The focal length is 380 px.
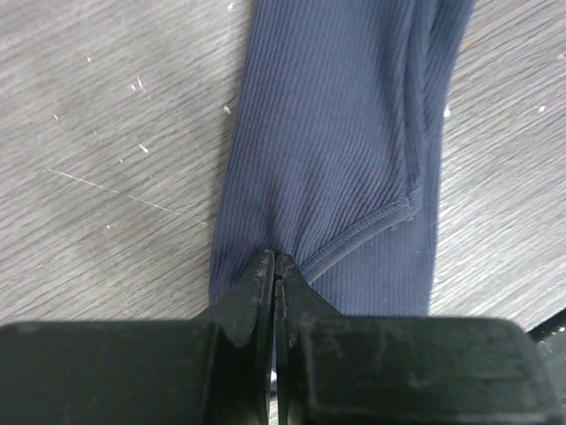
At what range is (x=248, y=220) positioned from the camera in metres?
0.15

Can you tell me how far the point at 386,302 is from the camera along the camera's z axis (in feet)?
0.57

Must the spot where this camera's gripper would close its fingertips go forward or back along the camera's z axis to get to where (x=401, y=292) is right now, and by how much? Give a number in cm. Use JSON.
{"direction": "forward", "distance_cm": 2.5}

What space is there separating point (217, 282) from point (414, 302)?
0.09 m

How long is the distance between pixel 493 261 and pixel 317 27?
139 mm

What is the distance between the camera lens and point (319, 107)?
0.15 m

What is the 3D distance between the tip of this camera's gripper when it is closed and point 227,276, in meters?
0.02

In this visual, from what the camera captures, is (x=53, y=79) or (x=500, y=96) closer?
(x=53, y=79)

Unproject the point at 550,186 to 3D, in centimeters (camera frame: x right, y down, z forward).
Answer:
(13.1, -1.3, 18.7)

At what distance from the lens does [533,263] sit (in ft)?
0.64

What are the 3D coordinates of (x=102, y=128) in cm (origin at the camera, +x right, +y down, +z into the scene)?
(-6.6, -3.1, 13.9)

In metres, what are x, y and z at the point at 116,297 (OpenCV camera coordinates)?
(-0.067, 0.034, 0.153)

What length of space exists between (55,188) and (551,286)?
23.9cm

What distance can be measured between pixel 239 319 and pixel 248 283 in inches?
0.96

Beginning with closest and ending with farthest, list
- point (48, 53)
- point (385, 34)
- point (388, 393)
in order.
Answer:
1. point (388, 393)
2. point (48, 53)
3. point (385, 34)

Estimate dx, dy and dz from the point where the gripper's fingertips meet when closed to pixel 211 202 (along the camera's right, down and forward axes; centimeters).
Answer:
(-2.5, -2.3, 0.4)

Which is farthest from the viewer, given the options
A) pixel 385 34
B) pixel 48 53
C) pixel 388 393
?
pixel 385 34

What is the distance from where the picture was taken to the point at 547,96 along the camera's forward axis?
6.92 inches

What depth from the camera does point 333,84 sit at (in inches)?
5.95

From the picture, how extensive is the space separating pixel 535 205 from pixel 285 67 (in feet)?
0.46

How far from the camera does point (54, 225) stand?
0.466ft

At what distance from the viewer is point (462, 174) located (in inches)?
6.88

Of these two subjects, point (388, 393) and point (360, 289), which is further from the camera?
point (360, 289)

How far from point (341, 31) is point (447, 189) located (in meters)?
0.08

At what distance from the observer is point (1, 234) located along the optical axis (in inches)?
5.46

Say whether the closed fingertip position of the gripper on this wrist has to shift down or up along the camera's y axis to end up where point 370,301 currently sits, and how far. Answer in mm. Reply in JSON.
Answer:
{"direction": "down", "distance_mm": 21}

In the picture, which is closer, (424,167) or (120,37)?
(120,37)
